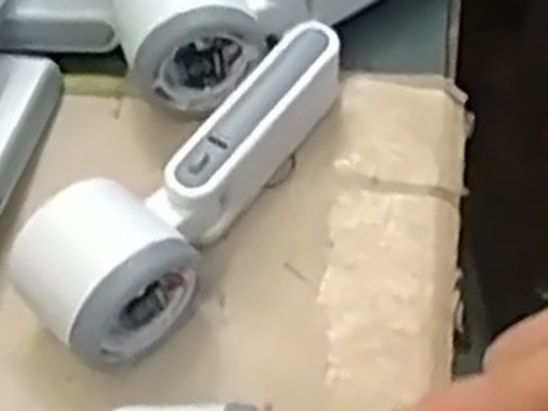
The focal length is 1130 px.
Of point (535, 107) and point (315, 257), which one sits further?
point (535, 107)

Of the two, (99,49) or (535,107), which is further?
(535,107)

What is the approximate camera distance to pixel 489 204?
1032 mm

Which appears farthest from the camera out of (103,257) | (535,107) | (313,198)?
(535,107)

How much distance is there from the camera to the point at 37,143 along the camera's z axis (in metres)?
0.510

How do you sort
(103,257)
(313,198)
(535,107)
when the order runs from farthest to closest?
1. (535,107)
2. (313,198)
3. (103,257)

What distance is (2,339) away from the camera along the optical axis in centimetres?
46.7

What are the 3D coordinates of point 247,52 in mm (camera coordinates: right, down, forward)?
(-12, -67, 491)

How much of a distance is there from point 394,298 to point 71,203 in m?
0.132

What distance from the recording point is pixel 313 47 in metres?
0.476

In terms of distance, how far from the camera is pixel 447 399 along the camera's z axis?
0.336 meters

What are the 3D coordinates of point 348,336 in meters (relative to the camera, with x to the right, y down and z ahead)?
(0.030, 0.052, 0.447)

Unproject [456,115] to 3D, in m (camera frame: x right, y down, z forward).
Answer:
(0.081, -0.040, 0.497)

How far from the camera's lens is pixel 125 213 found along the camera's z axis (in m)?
0.437

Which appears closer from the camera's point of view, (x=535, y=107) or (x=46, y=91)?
(x=46, y=91)

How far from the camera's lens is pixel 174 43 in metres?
0.476

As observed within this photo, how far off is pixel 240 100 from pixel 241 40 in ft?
0.119

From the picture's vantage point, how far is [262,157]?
48.6 centimetres

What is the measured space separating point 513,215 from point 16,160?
58.8 cm

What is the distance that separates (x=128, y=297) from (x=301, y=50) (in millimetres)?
129

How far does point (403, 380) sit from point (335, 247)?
6.4 centimetres

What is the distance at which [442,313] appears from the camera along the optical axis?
17.86 inches

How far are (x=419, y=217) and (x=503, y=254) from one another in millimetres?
566
